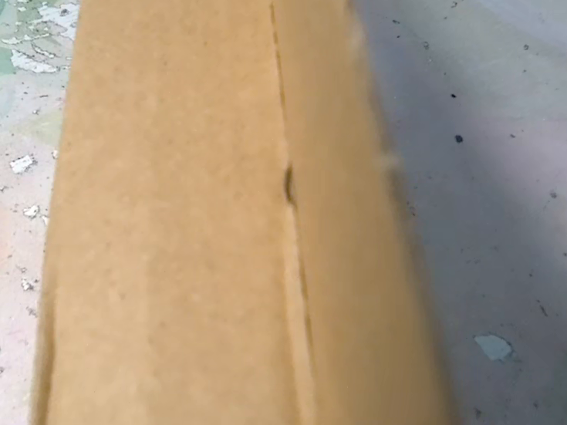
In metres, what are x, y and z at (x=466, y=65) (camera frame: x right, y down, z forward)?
(0.090, -0.072, 0.294)

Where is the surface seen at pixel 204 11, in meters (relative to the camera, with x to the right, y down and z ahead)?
(-0.015, -0.034, 0.092)

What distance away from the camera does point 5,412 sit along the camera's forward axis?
19.6cm

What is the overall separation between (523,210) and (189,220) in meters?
0.21

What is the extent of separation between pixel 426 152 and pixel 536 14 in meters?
0.11

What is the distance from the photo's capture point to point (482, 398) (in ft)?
0.72

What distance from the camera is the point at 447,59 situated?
295 millimetres

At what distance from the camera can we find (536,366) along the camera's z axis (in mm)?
227

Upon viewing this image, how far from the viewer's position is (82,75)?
0.09 meters

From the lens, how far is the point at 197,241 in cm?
7.4

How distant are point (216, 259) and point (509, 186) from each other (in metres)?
0.22

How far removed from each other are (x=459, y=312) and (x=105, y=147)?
187 millimetres

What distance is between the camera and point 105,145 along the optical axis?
0.266 ft

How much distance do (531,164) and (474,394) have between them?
106 mm

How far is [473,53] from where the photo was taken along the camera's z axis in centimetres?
29.8

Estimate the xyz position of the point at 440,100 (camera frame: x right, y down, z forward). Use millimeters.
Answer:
(74, -53, 282)

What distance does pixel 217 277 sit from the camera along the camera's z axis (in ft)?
0.24

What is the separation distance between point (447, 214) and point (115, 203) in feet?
0.66
